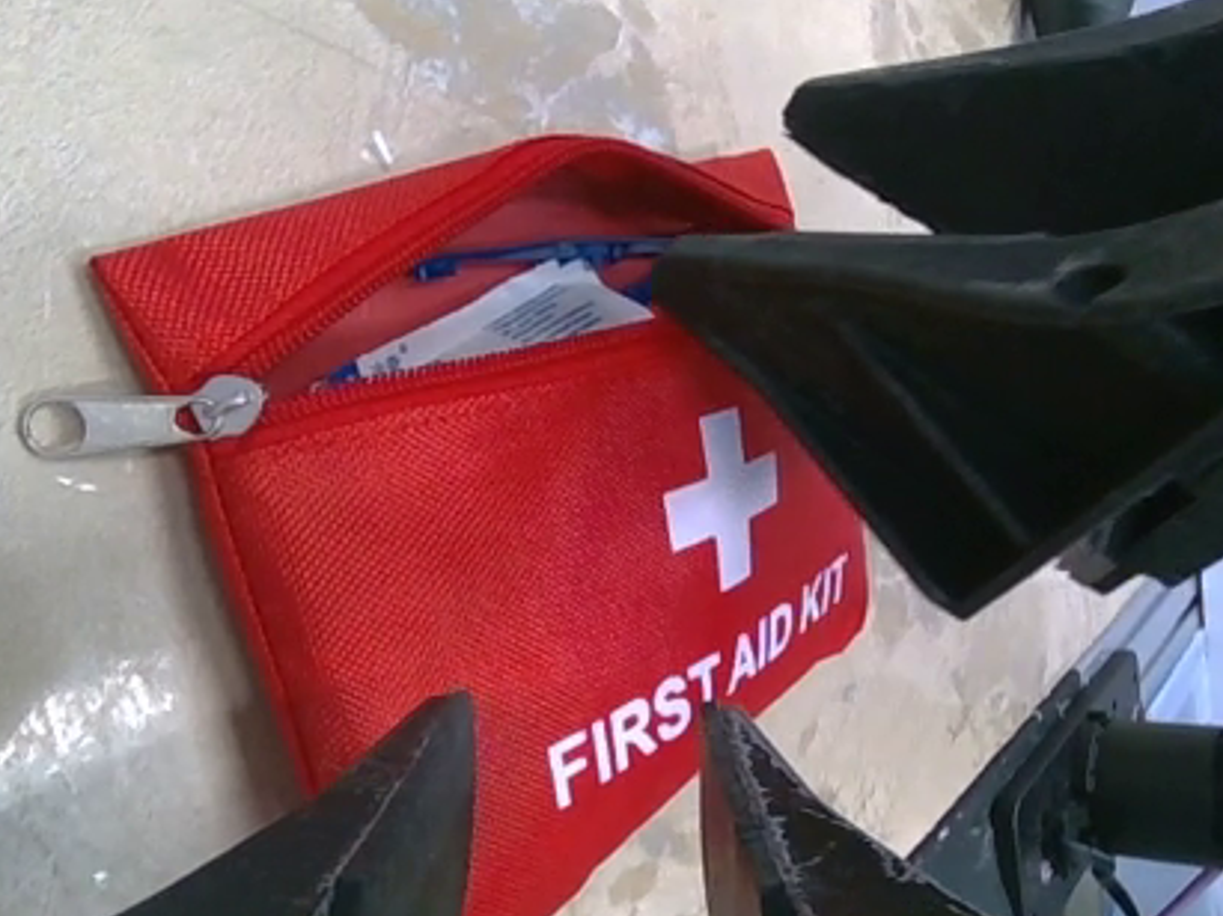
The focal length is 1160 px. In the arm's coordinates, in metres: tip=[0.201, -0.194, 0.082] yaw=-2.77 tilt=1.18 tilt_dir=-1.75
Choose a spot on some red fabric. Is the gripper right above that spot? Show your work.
Red fabric: pixel (444, 527)
Where the gripper would land: (318, 699)
Offset right in the image ≈ 0.016 m
Offset up in the image ≈ 0.028 m
Image right, in the arm's axes = (cos(yaw), sin(yaw)) = (cos(-2.77), sin(-2.77)) = (-0.932, -0.363)
Image up, in the arm's axes = (-sin(yaw), cos(yaw)) = (0.363, -0.932)
Move = offset right × image right + offset up × image up = 0.016 × (-0.932, -0.363) + 0.028 × (0.363, -0.932) = (-0.005, -0.032) m
New position = tip + move = (0.201, -0.194) + (-0.005, -0.032) = (0.196, -0.226) m
Length of the move = √((-0.005)² + (-0.032)²) = 0.032 m
Lined up (within 0.02 m)? 0.032 ≥ 0.02, so no
